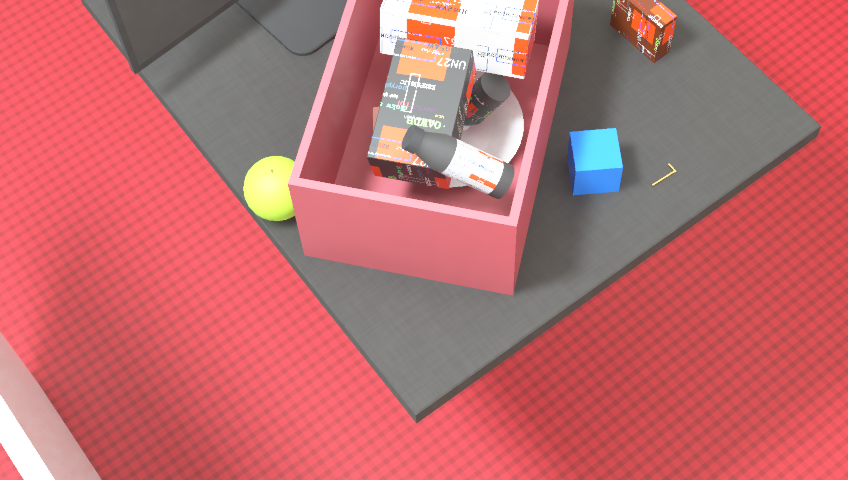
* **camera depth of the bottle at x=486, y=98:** 1.66 m
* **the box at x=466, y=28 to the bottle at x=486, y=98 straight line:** 0.09 m
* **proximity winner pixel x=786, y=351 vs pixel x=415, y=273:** pixel x=415, y=273
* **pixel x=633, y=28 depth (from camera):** 1.77 m
